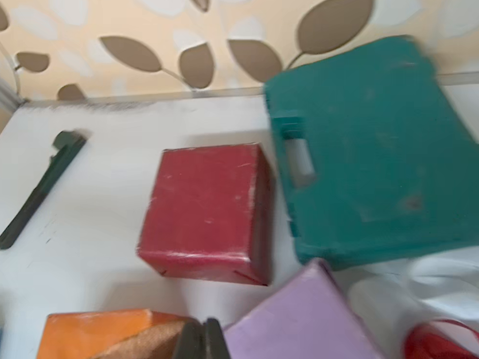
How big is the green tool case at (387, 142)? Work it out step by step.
True span ~ 24.2 cm
Opposite edges: (367, 44), (412, 255)
Apparent span = sqrt((412 - 367)**2 + (255 - 44)**2) = 216 px
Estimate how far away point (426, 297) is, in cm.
29.4
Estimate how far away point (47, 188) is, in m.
0.59
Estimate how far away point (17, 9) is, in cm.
60.1
